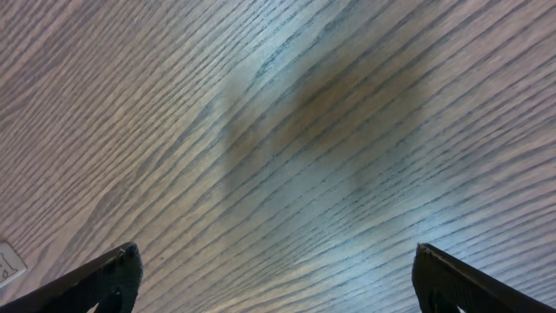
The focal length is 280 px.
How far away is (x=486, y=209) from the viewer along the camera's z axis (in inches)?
6.43

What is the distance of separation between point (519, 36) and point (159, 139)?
0.670ft

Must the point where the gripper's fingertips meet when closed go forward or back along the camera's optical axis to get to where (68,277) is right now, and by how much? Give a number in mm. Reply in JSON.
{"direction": "back", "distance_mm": 27}

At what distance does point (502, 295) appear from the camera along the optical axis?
2.39 inches

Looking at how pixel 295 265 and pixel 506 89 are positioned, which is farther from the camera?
pixel 295 265

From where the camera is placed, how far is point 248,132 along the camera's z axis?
0.17 meters

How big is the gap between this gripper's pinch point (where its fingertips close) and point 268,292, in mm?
130

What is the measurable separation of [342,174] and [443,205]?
6.2 cm

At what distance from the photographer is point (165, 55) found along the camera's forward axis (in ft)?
0.54

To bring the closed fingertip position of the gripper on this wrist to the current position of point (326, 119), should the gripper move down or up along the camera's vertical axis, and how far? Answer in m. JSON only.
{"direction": "up", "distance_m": 0.055}

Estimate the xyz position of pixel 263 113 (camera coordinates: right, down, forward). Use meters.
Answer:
(-0.007, -0.025, 0.166)

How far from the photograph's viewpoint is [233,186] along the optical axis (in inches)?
7.25

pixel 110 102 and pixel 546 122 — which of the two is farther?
pixel 110 102

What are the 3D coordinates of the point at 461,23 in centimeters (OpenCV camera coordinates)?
(9.2, -6.5, 13.7)

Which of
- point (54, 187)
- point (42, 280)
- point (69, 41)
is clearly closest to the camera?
point (69, 41)

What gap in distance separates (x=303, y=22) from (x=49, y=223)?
0.24 metres

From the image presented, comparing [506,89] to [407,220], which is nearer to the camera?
[506,89]

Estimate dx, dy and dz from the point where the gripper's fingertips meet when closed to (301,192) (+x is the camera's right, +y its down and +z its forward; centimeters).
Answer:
(1.7, -1.1, 8.3)

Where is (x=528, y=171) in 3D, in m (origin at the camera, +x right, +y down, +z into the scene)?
(0.139, 0.009, 0.153)

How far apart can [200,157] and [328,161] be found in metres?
0.08

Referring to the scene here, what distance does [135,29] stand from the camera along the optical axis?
0.16 metres

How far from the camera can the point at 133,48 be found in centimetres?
16.7

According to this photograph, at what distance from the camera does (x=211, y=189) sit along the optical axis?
18.8 cm

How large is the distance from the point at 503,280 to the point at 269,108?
181 millimetres

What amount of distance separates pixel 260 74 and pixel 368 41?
0.06m

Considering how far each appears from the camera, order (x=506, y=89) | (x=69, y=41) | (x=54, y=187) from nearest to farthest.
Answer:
(x=506, y=89) → (x=69, y=41) → (x=54, y=187)

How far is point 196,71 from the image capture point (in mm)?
165
